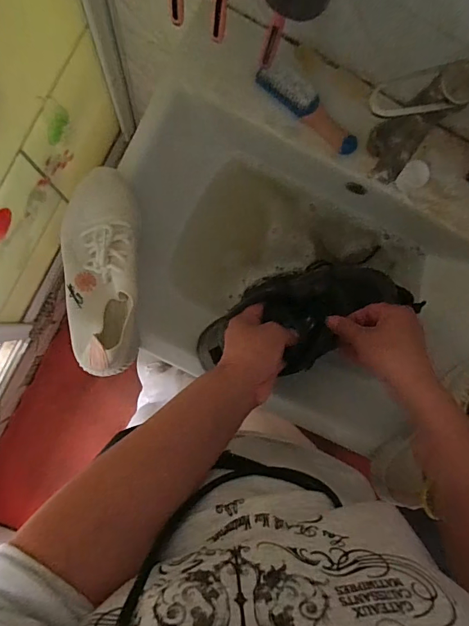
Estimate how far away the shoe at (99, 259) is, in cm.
48.4
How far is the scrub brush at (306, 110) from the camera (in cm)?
55.0
